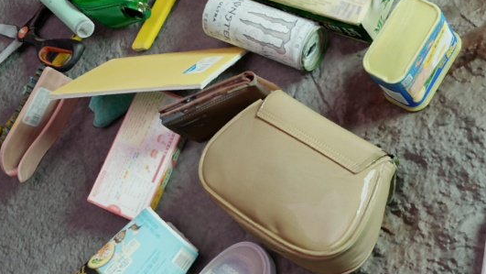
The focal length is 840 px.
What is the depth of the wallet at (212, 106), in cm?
95.2
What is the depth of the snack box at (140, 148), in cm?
100.7
